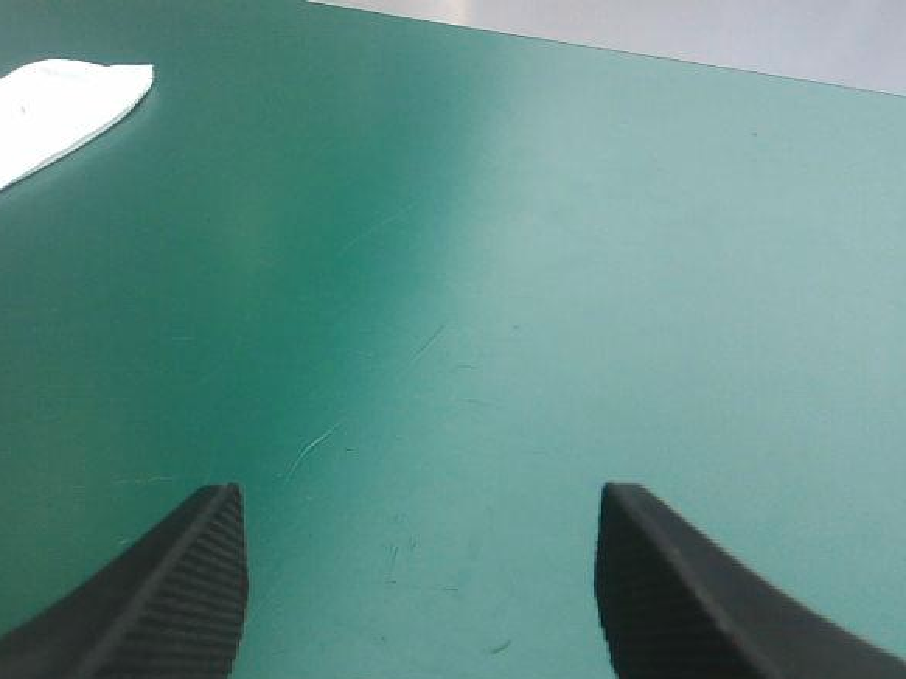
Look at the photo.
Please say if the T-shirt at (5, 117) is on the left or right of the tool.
left
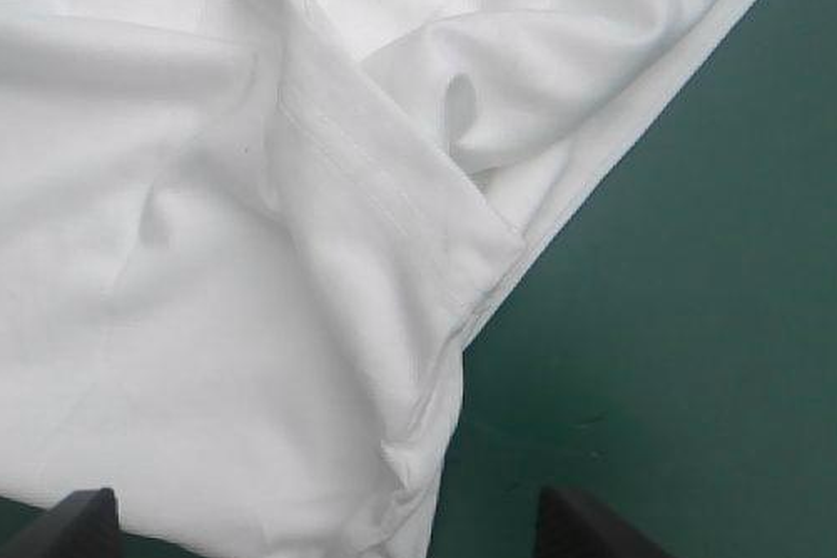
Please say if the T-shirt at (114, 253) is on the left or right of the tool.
left
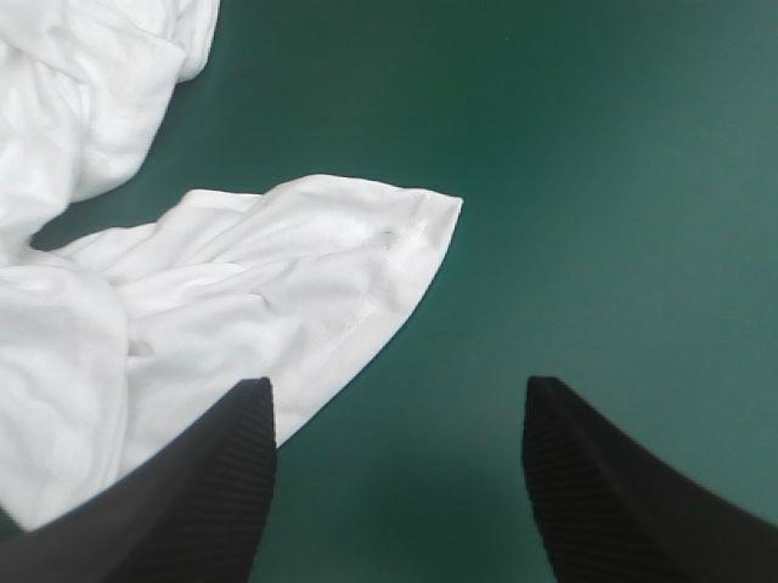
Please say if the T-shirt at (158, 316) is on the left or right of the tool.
left
